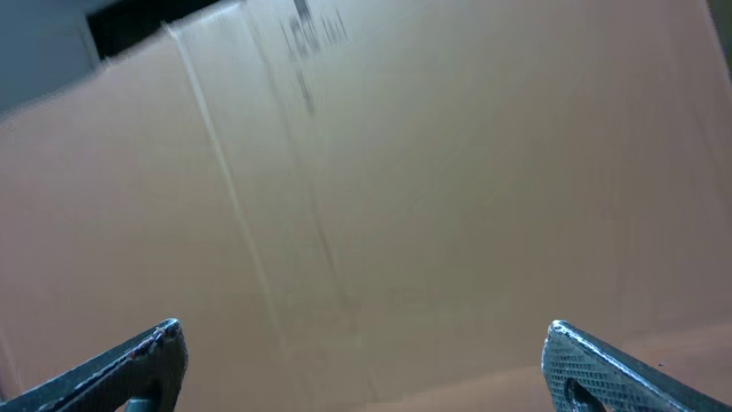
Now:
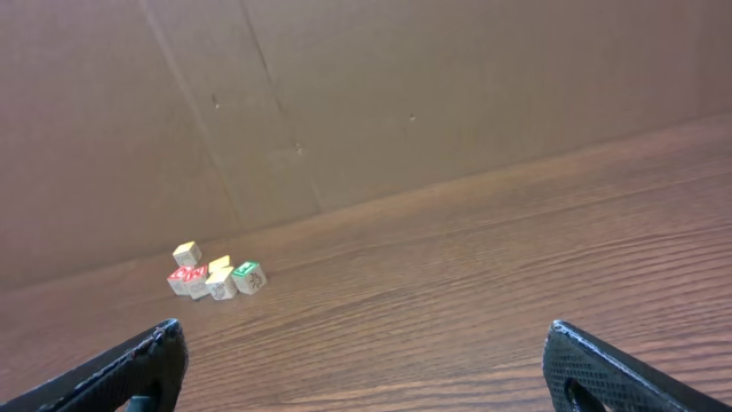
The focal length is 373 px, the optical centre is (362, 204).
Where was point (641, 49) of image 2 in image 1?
[671, 238]
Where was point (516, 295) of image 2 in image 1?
out of view
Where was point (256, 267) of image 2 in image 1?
out of view
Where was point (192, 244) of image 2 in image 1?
out of view
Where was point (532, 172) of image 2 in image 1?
hidden
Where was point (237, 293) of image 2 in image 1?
out of view
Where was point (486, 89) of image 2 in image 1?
[530, 275]
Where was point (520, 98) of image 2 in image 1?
[564, 283]
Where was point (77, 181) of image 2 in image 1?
hidden
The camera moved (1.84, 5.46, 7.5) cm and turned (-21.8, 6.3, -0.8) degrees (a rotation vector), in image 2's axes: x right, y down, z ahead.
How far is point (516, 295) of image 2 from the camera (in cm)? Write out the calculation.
Match in image 1: out of view, so can't triangulate
Depth ≈ 35.0 cm
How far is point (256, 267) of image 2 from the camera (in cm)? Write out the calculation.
Match in image 1: out of view, so can't triangulate
Depth ≈ 48.9 cm
